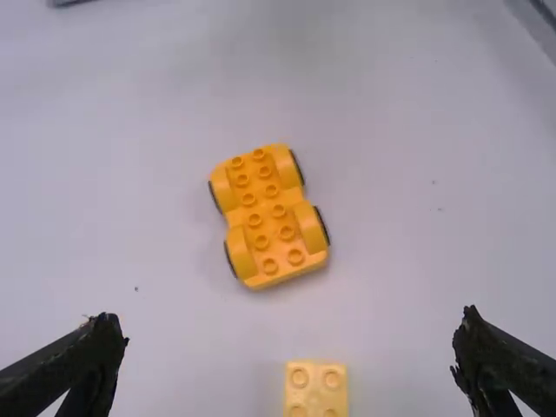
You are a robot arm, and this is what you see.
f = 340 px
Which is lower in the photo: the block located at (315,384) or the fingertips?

the block located at (315,384)

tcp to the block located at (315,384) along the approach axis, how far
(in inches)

about 1.6 in

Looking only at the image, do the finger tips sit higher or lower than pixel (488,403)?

higher

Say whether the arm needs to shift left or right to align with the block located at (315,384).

right

